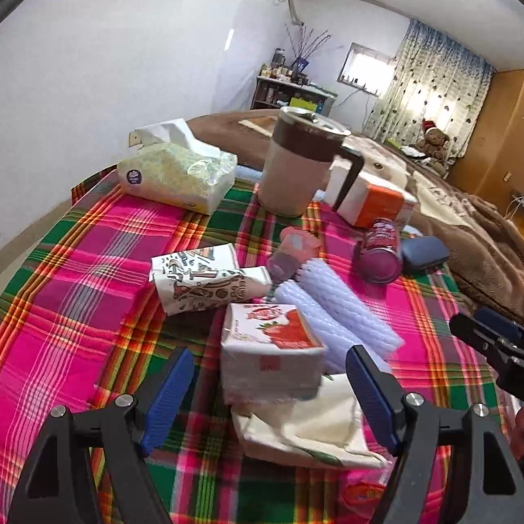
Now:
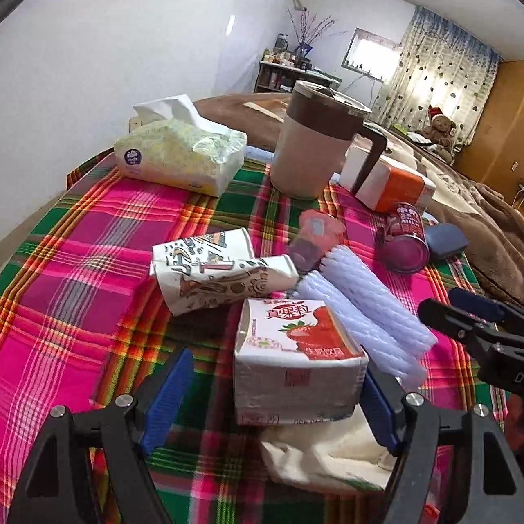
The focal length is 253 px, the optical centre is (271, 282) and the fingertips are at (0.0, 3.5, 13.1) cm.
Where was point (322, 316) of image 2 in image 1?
[293, 317]
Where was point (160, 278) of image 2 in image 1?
[158, 284]
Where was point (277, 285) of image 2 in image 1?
[254, 291]
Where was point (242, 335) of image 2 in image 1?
[226, 331]
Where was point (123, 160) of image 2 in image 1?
[125, 179]
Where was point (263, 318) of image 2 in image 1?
[243, 318]
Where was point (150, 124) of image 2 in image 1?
[150, 147]
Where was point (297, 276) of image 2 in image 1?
[270, 284]
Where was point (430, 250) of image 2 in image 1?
[405, 262]
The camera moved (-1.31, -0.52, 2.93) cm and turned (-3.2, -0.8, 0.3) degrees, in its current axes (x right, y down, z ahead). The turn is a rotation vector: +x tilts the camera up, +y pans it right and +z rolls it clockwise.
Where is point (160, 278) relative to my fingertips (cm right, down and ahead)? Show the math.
Match in image 1: (158, 284)
Lens distortion: small
Corrected for the turn = (158, 284) rotated by (3.2, 0.8, -0.3) degrees = (162, 270)
Parallax in y = 270 - 278 = -8 px, too small to triangulate
Depth by eye: about 12.4 cm
Right of the camera: about -5.8 cm
Down from the camera: about -0.2 cm
From the fingertips = (right, down, depth) - fingertips = (-5.8, -0.2, 12.4) - (0.0, 3.5, 13.1) = (-5.8, -3.7, -0.7) cm
If I closed now, would that point be between the fingertips? no
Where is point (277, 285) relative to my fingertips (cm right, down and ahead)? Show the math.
Match in image 1: (254, 291)
Lens distortion: small
Corrected for the turn = (254, 291) rotated by (3.2, 0.8, -0.3) degrees = (258, 277)
Parallax in x = 258 - 277 = -19 px
Pixels from centre = 258 - 271 = -13 px
Depth = (focal length * move right - pixels from centre * move ahead) / parallax = (253 * (-1.31) - (-13) * 2.93) / (-19) = (-331.43 - (-38.09)) / (-19) = -293.34 / (-19) = 15.4 cm
Right of the camera = (x - centre x) * depth / focal length = (277 - 271) * 15.4 / 253 = 0.4 cm
Down from the camera = (y - centre y) * depth / focal length = (285 - 282) * 15.4 / 253 = 0.2 cm
From the fingertips = (right, down, depth) - fingertips = (0.4, 0.2, 15.4) - (0.0, 3.5, 13.1) = (0.4, -3.3, 2.3) cm
If I closed now, would that point be between the fingertips? no
